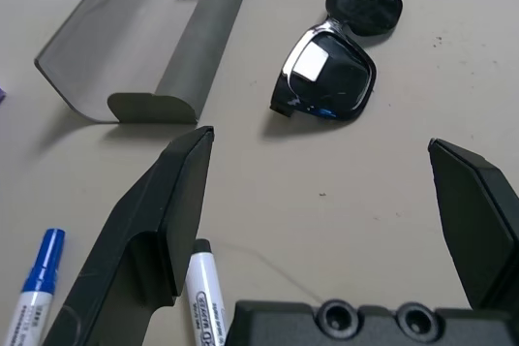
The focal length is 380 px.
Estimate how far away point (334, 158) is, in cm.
21.5
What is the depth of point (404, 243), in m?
0.180
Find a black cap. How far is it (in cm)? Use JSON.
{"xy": [204, 248], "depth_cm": 17.9}
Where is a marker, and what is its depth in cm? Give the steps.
Pixel: (28, 321)
Edge pixels: (21, 290), (51, 300)
Size in pixels = √((51 - 21)² + (300 - 290)²) = 32 px
True size ≈ 1.4 cm
Depth = focal length · true size / size in pixels = 380 · 1.4 / 32 = 16.6 cm
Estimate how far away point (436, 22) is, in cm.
27.0
